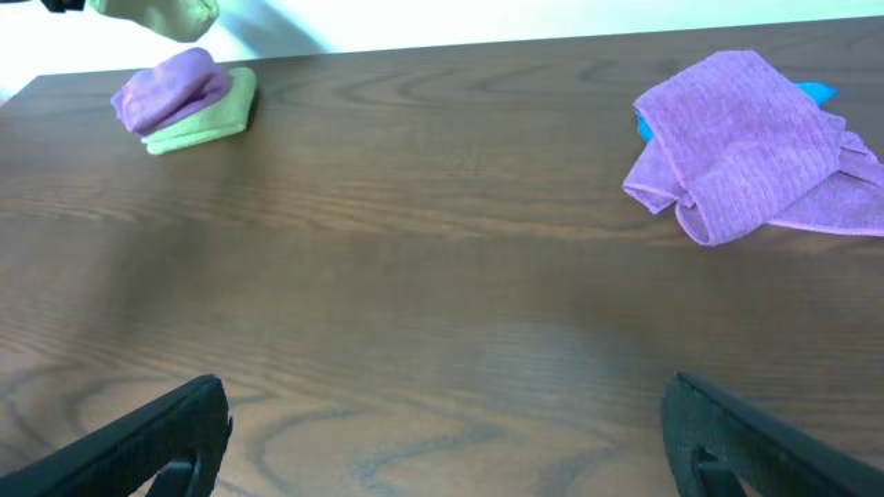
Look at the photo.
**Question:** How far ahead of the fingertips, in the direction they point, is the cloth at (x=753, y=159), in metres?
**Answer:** 0.31 m

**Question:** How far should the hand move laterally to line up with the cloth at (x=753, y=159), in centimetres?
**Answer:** 27 cm to the right

